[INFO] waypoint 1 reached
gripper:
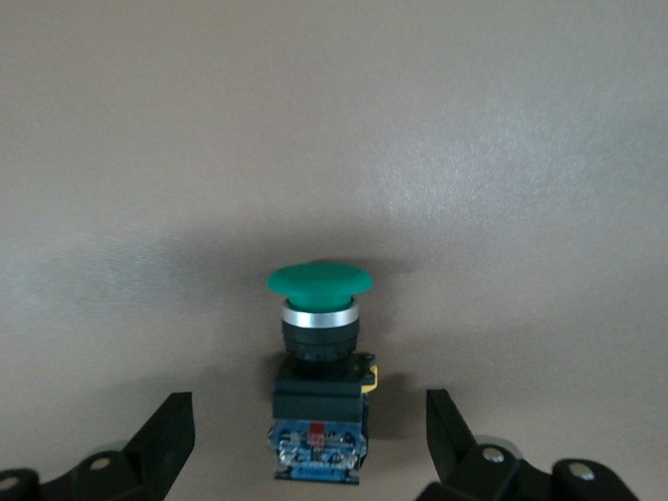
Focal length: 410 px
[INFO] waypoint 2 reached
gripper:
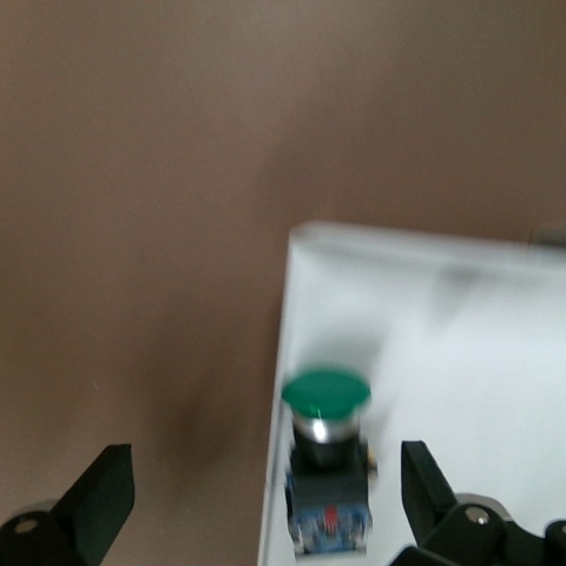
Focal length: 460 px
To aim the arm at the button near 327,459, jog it 1.1 inches to the right and 1.8 inches down.
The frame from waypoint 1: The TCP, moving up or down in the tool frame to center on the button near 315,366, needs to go 0.8 inches up.
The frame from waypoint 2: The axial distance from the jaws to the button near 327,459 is 3.2 inches.
